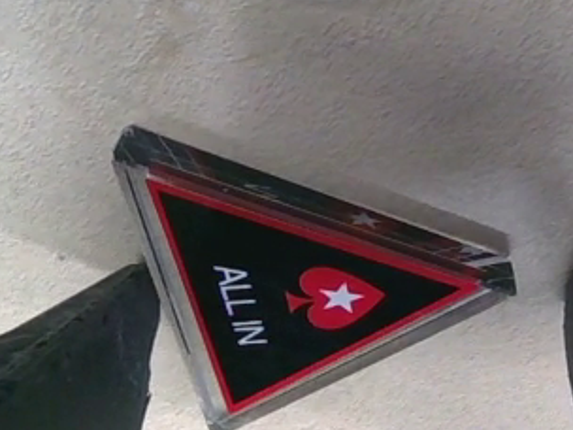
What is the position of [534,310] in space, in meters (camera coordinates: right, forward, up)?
(0.047, 0.151, -0.018)

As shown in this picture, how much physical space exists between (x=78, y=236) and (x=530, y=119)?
82 mm

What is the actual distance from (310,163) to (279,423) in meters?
0.070

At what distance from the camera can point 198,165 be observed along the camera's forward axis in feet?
0.440

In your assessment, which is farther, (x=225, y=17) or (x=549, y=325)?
(x=549, y=325)

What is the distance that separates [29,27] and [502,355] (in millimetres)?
104

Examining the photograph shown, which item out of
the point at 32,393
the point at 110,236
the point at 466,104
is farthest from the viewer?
the point at 110,236

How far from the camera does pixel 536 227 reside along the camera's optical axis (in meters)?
0.138

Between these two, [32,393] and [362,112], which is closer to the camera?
[32,393]

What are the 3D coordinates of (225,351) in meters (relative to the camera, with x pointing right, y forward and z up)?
(-0.011, 0.156, -0.025)

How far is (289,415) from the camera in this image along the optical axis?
0.178 meters

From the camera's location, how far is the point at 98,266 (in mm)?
155

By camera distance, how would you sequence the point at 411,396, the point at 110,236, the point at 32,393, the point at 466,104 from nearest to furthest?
the point at 32,393 → the point at 466,104 → the point at 110,236 → the point at 411,396

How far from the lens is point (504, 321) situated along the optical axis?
0.154 m

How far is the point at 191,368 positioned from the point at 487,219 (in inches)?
2.52

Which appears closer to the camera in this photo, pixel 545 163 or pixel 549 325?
pixel 545 163

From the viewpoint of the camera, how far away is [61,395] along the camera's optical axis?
0.111 metres

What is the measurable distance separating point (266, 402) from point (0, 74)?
79 mm

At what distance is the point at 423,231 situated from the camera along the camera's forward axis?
0.140 metres

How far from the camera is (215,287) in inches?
5.73

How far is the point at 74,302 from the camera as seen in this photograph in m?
0.128

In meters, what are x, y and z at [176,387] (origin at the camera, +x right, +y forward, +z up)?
(-0.022, 0.176, -0.035)

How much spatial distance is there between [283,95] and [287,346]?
0.050 metres
